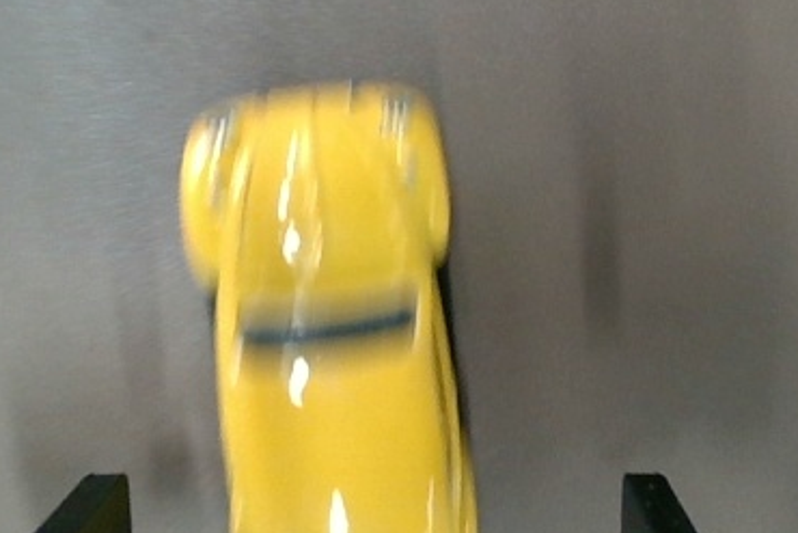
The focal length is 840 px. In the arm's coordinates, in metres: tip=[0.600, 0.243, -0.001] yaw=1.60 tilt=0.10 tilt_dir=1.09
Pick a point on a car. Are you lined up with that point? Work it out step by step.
Car: at (335, 391)
Where the gripper would land: (379, 489)
Error right in the picture: about -0.006 m
Error up in the picture: about 0.032 m
Picture right, in the arm's axes = (cos(yaw), sin(yaw)) = (cos(1.60), sin(1.60)) = (-0.029, 1.000)
Picture up, in the arm's axes = (-sin(yaw), cos(yaw)) = (-1.000, -0.029)
Move = error right * picture right + error up * picture up = -0.006 * (-0.029, 1.000) + 0.032 * (-1.000, -0.029) = (-0.032, -0.007) m
Target = tip + move = (0.600, 0.243) + (-0.032, -0.007) = (0.568, 0.236) m
Length of the move = sqrt((-0.032)^2 + (-0.007)^2) = 0.033 m
Lined up (within 0.02 m)? 0.033 >= 0.02, so no
